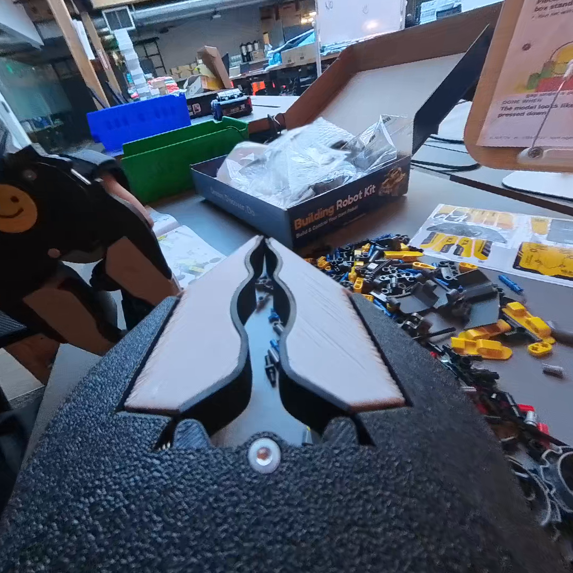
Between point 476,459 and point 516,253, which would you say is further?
point 516,253

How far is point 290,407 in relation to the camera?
0.078 metres

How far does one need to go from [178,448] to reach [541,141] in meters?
0.433

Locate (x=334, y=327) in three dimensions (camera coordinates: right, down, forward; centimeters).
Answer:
(1.3, 1.2, 8.6)

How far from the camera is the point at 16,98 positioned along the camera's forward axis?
405.0 centimetres

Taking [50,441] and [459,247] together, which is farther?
[459,247]

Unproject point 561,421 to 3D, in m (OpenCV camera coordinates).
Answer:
(0.163, 0.080, 0.192)

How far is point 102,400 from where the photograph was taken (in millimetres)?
63

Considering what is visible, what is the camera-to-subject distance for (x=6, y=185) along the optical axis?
0.442 ft

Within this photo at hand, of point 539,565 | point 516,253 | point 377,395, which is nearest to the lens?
point 539,565

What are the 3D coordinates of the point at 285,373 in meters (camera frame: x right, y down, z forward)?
(-0.001, 0.021, 0.073)

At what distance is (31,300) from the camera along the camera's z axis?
0.166 metres

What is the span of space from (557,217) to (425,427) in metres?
0.416

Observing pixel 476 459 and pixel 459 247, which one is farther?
pixel 459 247

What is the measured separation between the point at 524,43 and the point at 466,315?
1.025ft

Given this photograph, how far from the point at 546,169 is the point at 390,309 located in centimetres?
23.4

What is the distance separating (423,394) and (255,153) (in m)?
0.500

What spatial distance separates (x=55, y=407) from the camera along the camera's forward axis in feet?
0.808

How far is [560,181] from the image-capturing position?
1.337ft

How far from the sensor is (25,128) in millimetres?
4192

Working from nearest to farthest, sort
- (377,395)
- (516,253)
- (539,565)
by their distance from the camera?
(539,565) → (377,395) → (516,253)

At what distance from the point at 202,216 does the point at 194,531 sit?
0.519 metres

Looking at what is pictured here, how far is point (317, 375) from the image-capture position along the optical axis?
0.239 feet
